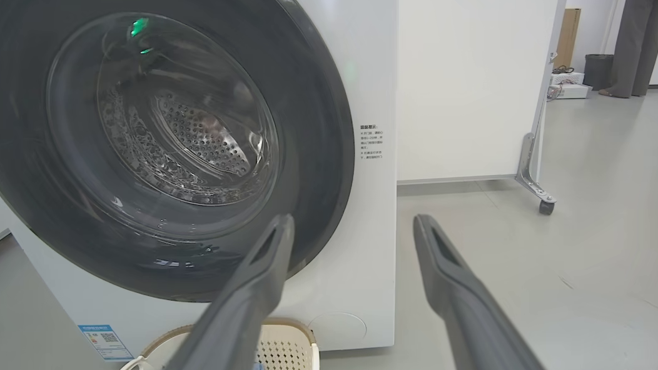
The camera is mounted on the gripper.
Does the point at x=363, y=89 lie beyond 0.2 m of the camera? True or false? True.
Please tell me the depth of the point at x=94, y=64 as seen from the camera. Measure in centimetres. Approximately 38.3 cm.
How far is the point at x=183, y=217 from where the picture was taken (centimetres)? Approximately 46.7 cm.
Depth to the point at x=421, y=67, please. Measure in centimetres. Approximately 93.5 cm.
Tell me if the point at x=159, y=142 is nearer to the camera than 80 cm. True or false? True.
